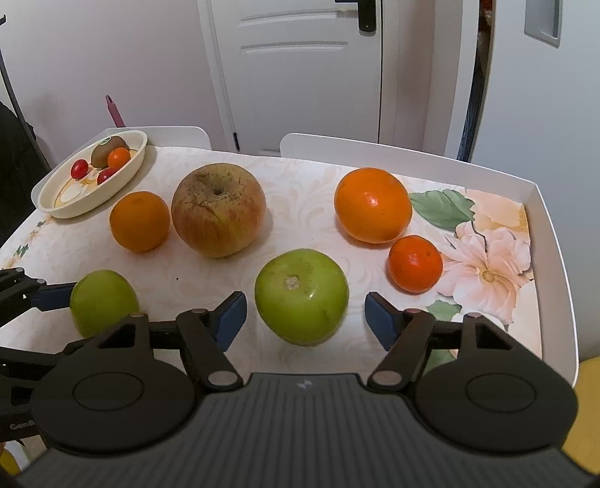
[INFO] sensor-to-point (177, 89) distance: 1048 mm
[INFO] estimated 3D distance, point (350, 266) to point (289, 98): 1169 mm
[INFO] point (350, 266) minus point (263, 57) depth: -866 mm
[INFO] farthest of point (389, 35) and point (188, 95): point (188, 95)
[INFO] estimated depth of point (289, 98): 1178 mm
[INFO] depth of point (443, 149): 318 mm
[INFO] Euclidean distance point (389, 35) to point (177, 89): 920 mm
